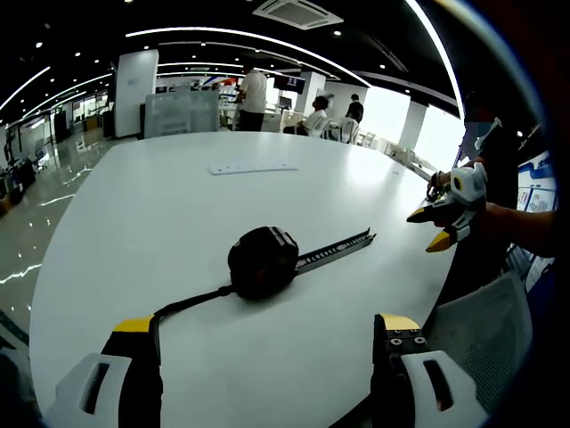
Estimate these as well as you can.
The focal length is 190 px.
(1) farther from camera: the spot at x=322, y=104 than the spot at x=161, y=312? Write 1 for yes and 0 for no.
Solution: 1
(2) From the viewpoint of this shot, is the spot at x=285, y=105 under 3 meters away? Write 1 for yes and 0 for no.
Solution: 0
(3) Which one's further back, the spot at x=422, y=164 or the spot at x=292, y=369?
Solution: Given the spot at x=422, y=164 and the spot at x=292, y=369, the farther one from the lens is the spot at x=422, y=164.
